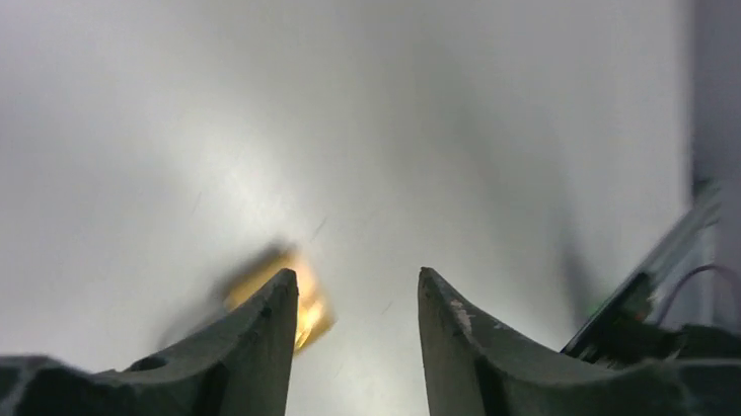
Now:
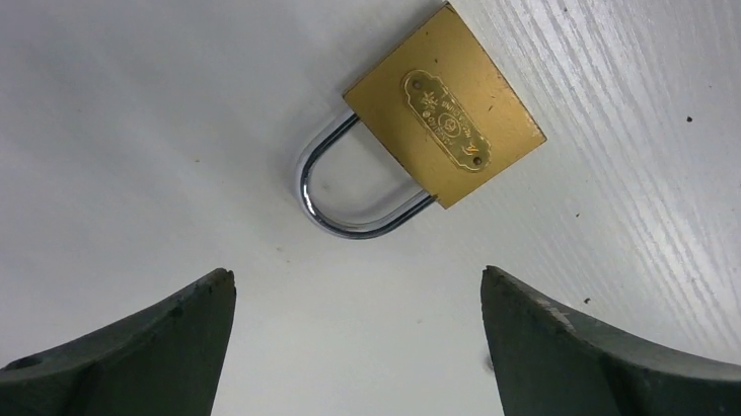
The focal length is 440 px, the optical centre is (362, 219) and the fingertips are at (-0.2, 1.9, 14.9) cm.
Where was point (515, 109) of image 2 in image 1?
[325, 305]
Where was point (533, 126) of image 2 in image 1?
[334, 312]
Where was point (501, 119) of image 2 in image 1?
[319, 309]
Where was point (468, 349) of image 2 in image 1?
out of view
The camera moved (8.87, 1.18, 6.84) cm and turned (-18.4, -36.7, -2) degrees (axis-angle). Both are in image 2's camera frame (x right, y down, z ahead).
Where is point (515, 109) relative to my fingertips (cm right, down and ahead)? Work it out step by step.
In image 1: (325, 305)
Lens distortion: small
Without the rotation = (325, 305) rotated by (18.4, 36.7, 2) degrees = (636, 163)
Parallax in x = 636 - 515 = 121 px
Pixels from centre = 636 - 362 = 274 px
Depth = (focal length · move right - pixels from centre · move ahead) / parallax = (440 · 8.87 - 274 · 6.84) / 121 = (3902.8 - 1874.16) / 121 = 2028.64 / 121 = 16.8 cm
Right of the camera = (x - centre x) · depth / focal length = (515 - 362) · 16.8 / 440 = 5.8 cm
Down from the camera = (y - centre y) · depth / focal length = (109 - 219) · 16.8 / 440 = -4.2 cm
From the fingertips = (right, down, depth) - fingertips = (5.8, -4.2, 16.8) - (-0.2, 1.9, 14.9) = (6.0, -6.1, 1.9) cm
Between the fingers? no
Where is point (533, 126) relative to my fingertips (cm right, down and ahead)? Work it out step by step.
In image 1: (334, 312)
Lens distortion: small
Without the rotation = (334, 312) rotated by (18.4, 36.7, 2) degrees = (648, 172)
Parallax in x = 648 - 533 = 115 px
Pixels from centre = 648 - 362 = 286 px
Depth = (focal length · move right - pixels from centre · move ahead) / parallax = (440 · 8.87 - 286 · 6.84) / 115 = (3902.8 - 1956.24) / 115 = 1946.56 / 115 = 16.9 cm
Right of the camera = (x - centre x) · depth / focal length = (533 - 362) · 16.9 / 440 = 6.6 cm
Down from the camera = (y - centre y) · depth / focal length = (126 - 219) · 16.9 / 440 = -3.6 cm
From the fingertips = (right, down, depth) - fingertips = (6.6, -3.6, 16.9) - (-0.2, 1.9, 14.9) = (6.8, -5.5, 2.0) cm
Between the fingers? no
